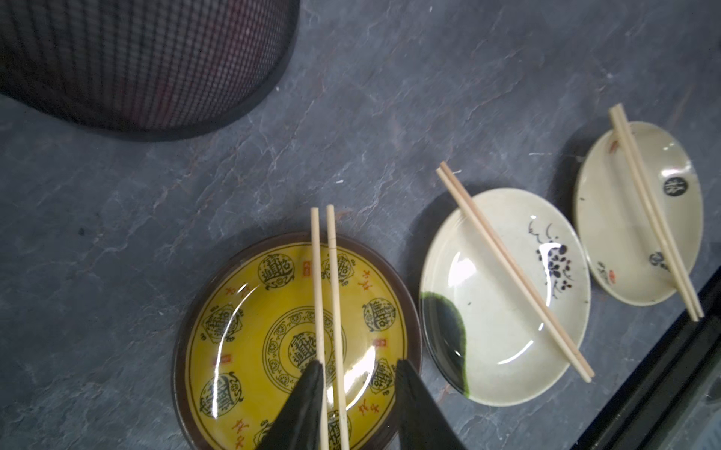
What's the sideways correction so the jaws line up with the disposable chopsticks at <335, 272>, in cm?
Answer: Left by 1.4cm.
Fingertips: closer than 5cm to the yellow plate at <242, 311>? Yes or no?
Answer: No.
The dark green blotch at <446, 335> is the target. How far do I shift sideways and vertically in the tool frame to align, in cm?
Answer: Right by 6.5cm, then down by 6.3cm.
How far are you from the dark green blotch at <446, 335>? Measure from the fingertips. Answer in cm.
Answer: 11.5cm.
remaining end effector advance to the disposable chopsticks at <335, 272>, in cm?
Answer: 6.6cm.
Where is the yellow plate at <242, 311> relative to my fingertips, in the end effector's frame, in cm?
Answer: Left by 7.3cm, then down by 2.7cm, then forward by 5.7cm.
